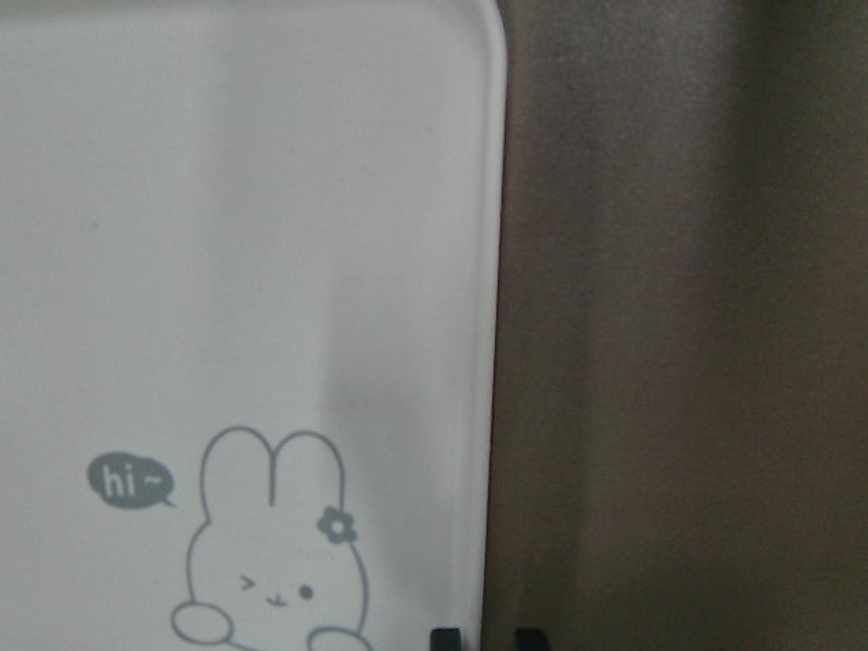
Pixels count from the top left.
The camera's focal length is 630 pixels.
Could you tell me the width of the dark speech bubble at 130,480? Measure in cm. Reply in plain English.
1.6 centimeters, roughly.
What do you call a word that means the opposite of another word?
An antonym
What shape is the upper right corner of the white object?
The corner is rounded.
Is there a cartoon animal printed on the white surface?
Yes, a cartoon animal is printed on it.
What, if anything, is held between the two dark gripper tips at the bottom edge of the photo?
The rim of the white object runs between the tips, but it isn't clear whether they are gripping it.
